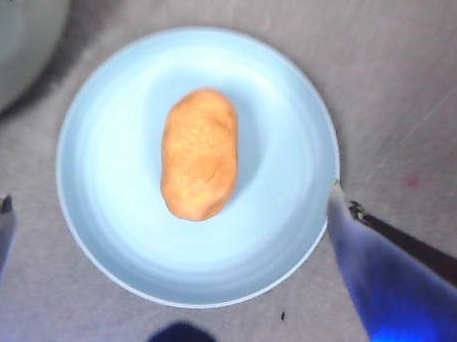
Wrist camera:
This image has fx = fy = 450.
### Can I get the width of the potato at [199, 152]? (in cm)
approximately 4.9 centimeters

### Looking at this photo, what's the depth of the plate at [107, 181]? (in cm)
approximately 33.9 centimeters

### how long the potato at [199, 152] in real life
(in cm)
approximately 8.9 centimeters

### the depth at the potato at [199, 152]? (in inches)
approximately 11.2 inches

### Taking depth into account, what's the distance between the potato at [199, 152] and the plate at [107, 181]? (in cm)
approximately 8.9 centimeters

